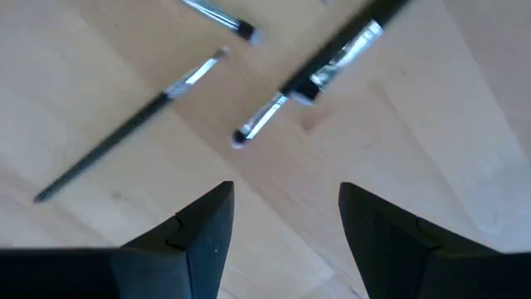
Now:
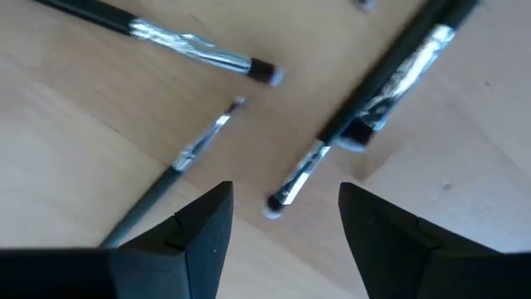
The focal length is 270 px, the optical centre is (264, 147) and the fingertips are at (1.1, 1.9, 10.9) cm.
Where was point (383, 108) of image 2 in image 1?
[329, 75]
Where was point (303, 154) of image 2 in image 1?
[266, 100]
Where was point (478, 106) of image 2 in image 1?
[394, 88]
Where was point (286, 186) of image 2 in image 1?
[251, 123]
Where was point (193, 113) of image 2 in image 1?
[188, 53]
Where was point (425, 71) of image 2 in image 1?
[361, 54]
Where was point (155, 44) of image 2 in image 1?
out of view
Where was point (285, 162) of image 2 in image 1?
[252, 105]
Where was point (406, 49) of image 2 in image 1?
[350, 34]
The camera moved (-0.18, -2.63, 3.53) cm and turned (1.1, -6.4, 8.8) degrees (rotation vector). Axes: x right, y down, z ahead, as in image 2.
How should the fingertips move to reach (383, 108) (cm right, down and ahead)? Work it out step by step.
In image 1: (329, 75)
Lens distortion: small
Without the rotation = (329, 75) rotated by (-1.1, 6.4, -8.8) degrees = (349, 67)
Shift in y = 67 − 108 = -41 px
Pixels from centre = 67 − 147 = -80 px
Depth = (focal length × move down − pixels from centre × move ahead) ÷ shift = (270 × (-2.63) − (-80) × 3.53) ÷ (-41) = (-710.1 − (-282.4)) ÷ (-41) = -427.7 ÷ (-41) = 10.4 cm
Right of the camera = (x − centre x) × depth ÷ focal length = (383 − 264) × 10.4 ÷ 270 = 4.6 cm
Down from the camera = (y − centre y) × depth ÷ focal length = (108 − 147) × 10.4 ÷ 270 = -1.5 cm
Offset = (right, down, depth) − fingertips = (4.6, -1.5, 10.4) − (1.1, 1.9, 10.9) = (3.5, -3.4, -0.5) cm
Between the fingers? no
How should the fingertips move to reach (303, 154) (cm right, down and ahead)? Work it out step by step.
In image 1: (266, 100)
Lens distortion: small
Without the rotation = (266, 100) rotated by (-1.1, 6.4, -8.8) degrees = (289, 103)
Shift in y = 103 − 154 = -51 px
Pixels from centre = 103 − 147 = -44 px
Depth = (focal length × move down − pixels from centre × move ahead) ÷ shift = (270 × (-2.63) − (-44) × 3.53) ÷ (-51) = (-710.1 − (-155.32)) ÷ (-51) = -554.78 ÷ (-51) = 10.9 cm
Right of the camera = (x − centre x) × depth ÷ focal length = (303 − 264) × 10.9 ÷ 270 = 1.6 cm
Down from the camera = (y − centre y) × depth ÷ focal length = (154 − 147) × 10.9 ÷ 270 = 0.3 cm
Offset = (right, down, depth) − fingertips = (1.6, 0.3, 10.9) − (1.1, 1.9, 10.9) = (0.5, -1.6, 0.0) cm
Between the fingers? maybe
